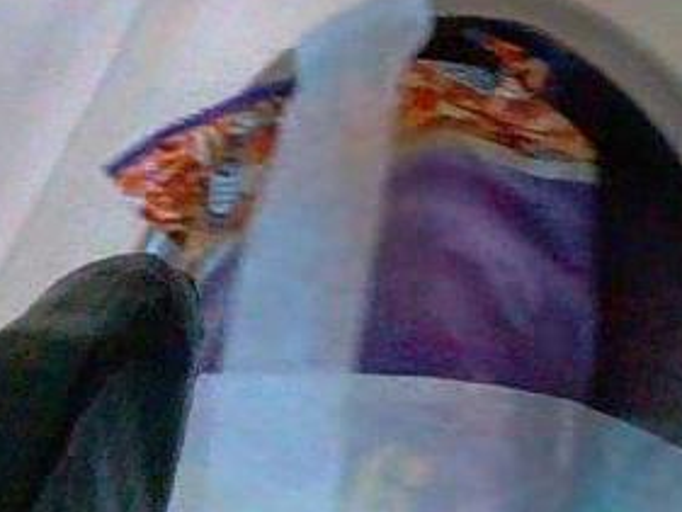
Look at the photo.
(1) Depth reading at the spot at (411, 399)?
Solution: 6.0 inches.
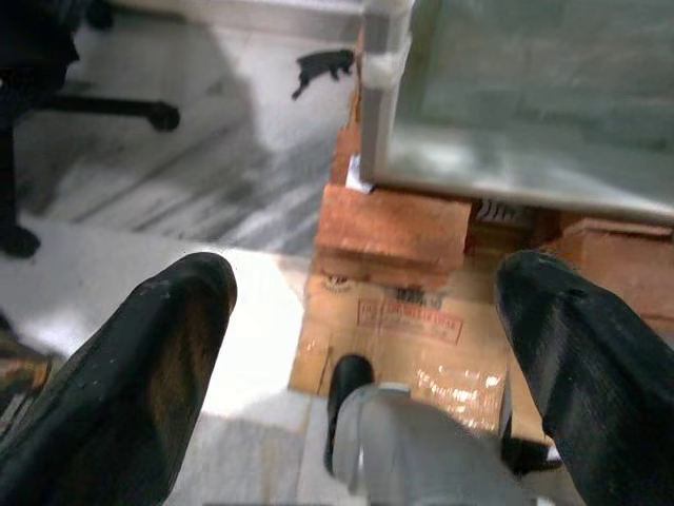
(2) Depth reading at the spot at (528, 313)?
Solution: 3.3 inches.
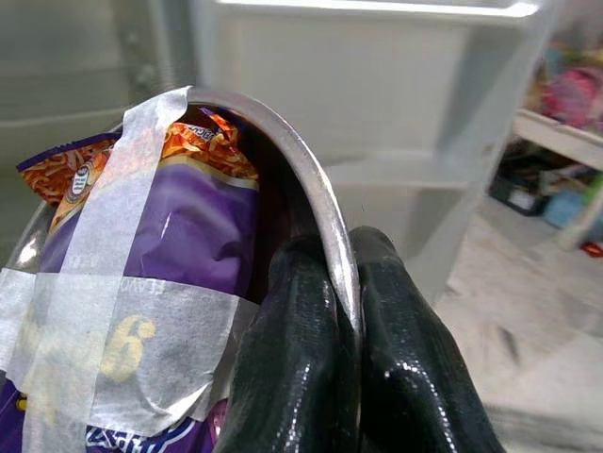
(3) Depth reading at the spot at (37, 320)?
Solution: 4.5 inches.
